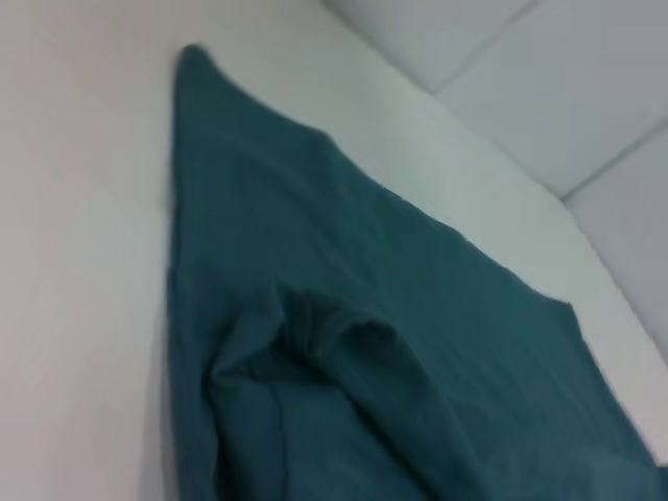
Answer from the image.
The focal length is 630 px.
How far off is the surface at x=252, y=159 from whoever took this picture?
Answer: 17.1 in
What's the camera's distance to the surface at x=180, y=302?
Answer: 11.5 in
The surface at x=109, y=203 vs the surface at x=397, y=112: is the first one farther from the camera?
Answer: no
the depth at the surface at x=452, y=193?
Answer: 28.4 in
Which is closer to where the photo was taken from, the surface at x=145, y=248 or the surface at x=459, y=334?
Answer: the surface at x=145, y=248
